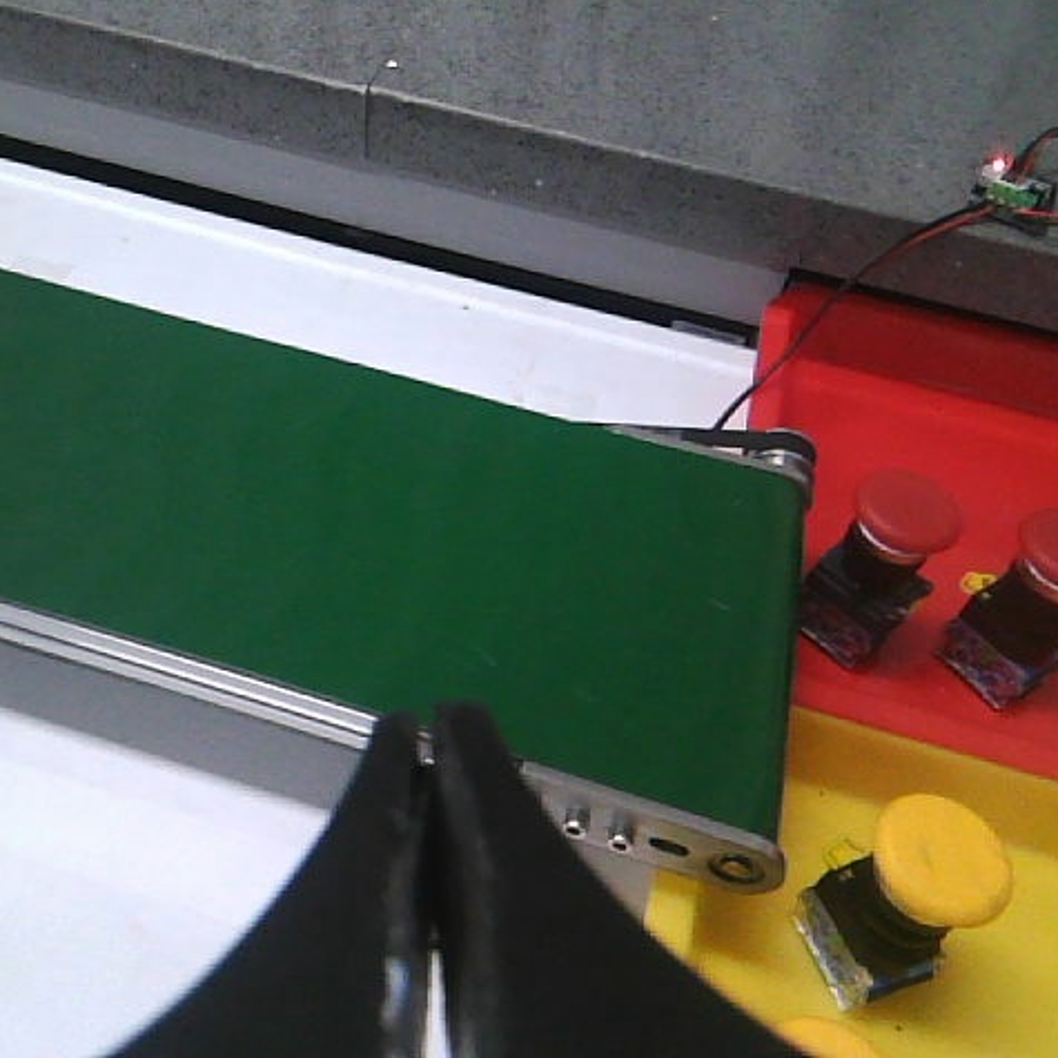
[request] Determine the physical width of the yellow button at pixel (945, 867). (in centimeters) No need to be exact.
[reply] 4 centimeters
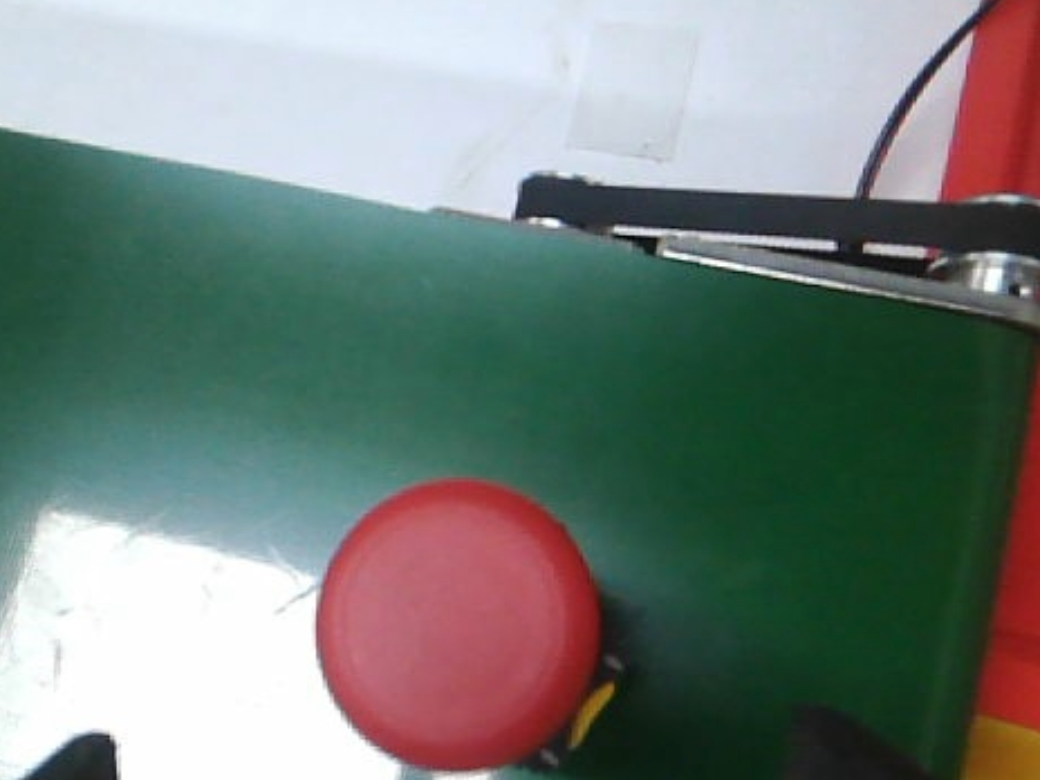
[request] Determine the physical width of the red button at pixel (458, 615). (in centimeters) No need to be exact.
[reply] 3 centimeters
